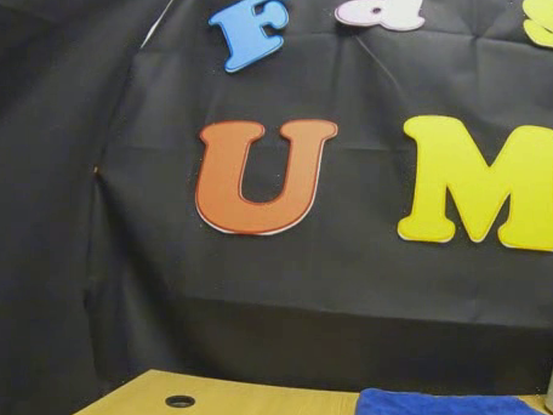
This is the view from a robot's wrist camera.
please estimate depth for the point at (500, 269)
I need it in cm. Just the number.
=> 61.5
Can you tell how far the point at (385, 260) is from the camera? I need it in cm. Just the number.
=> 68.2
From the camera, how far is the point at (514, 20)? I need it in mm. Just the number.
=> 760
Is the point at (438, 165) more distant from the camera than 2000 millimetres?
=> No.
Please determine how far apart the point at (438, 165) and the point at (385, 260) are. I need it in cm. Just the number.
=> 23.9
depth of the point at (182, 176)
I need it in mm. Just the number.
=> 871
